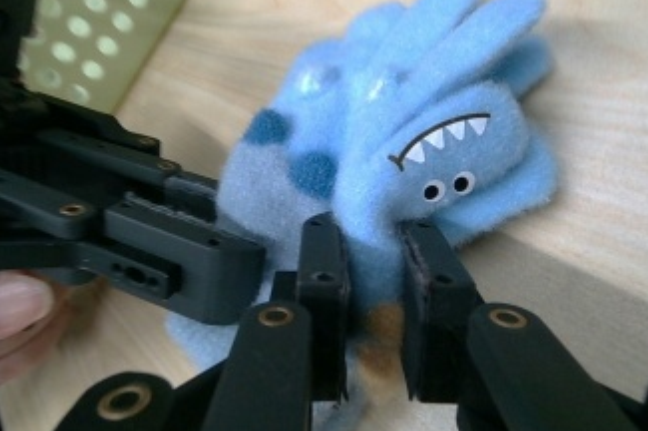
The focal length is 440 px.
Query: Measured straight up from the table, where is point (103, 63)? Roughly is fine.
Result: Measured up from the table, point (103, 63) is at 2 centimetres.
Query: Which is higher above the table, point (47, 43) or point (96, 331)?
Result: Of point (47, 43) and point (96, 331), point (47, 43) is higher.
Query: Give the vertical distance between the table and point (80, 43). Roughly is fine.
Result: Measured up from the table, point (80, 43) is at 3 centimetres.
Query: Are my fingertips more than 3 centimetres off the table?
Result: no
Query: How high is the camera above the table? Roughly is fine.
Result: The lens's height over the table is 11 centimetres.
